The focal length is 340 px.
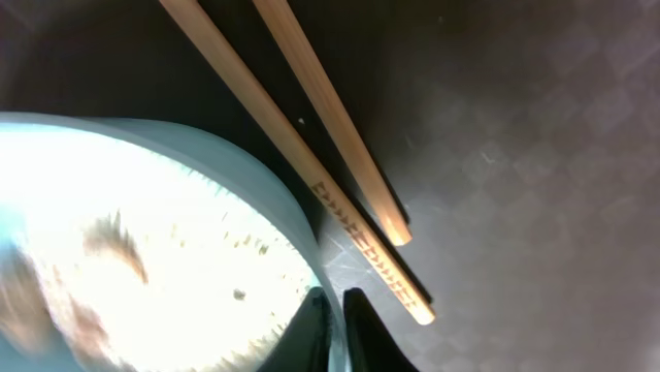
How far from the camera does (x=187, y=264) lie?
11.2 cm

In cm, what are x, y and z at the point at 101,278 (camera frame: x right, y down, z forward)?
(-8.0, 3.2, 11.5)

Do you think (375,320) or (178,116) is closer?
(375,320)

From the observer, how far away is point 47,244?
0.111m

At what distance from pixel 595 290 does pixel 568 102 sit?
0.079m

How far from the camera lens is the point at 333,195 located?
0.106 m

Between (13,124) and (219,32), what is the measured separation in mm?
63

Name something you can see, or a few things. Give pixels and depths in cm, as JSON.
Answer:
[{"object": "light blue bowl", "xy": [258, 177], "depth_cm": 9.8}]

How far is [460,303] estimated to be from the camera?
0.130 m

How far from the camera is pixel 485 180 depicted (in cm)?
10.9

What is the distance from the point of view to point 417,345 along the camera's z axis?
0.139 m

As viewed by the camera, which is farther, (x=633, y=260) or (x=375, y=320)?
(x=633, y=260)

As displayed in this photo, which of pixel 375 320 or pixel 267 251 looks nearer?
pixel 375 320

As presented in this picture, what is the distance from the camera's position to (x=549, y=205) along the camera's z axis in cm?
11.3

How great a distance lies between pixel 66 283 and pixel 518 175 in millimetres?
159

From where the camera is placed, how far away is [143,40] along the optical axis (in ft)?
0.292

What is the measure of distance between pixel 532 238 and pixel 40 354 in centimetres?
18.3

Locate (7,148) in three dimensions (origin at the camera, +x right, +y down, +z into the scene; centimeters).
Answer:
(-9.4, -1.1, 9.6)
